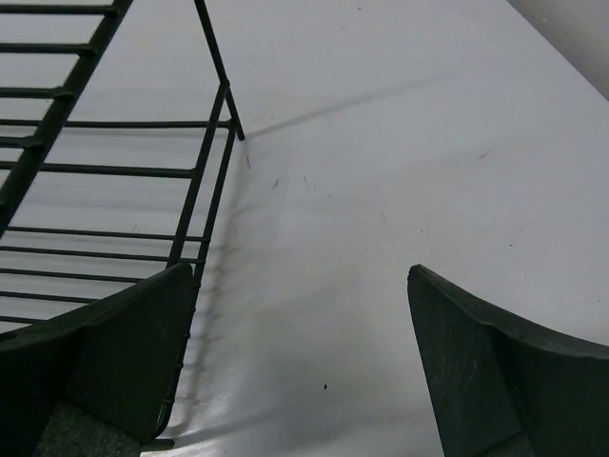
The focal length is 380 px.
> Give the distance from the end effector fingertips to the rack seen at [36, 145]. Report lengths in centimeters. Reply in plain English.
My estimate: 9.4 centimeters.
